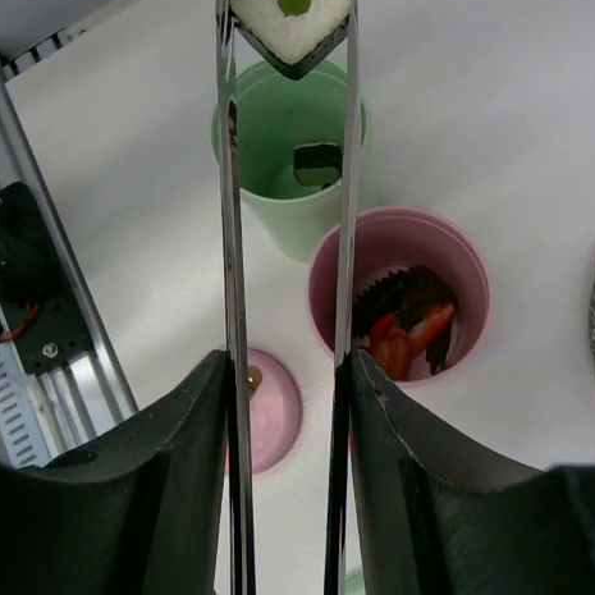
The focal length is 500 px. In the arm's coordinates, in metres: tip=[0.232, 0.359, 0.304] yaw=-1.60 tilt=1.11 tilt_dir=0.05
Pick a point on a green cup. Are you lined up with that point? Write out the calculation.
Green cup: at (284, 114)
Spot straight below the gripper: (349, 393)
Offset right in the picture ≈ -0.039 m
Offset up in the picture ≈ 0.204 m
Picture right, in the arm's axes = (cos(yaw), sin(yaw)) = (cos(-1.60), sin(-1.60)) = (-0.029, -1.000)
Picture up, in the arm's axes = (-sin(yaw), cos(yaw)) = (1.000, -0.029)
Move = offset right · picture right + offset up · picture up = -0.039 · (-0.029, -1.000) + 0.204 · (1.000, -0.029) = (0.205, 0.033) m
Goal = tip + move = (0.232, 0.359) + (0.205, 0.033) = (0.437, 0.392) m
Distance to move = √(0.205² + 0.033²) = 0.208 m
Lined up (within 0.02 m)? 0.208 ≥ 0.02, so no
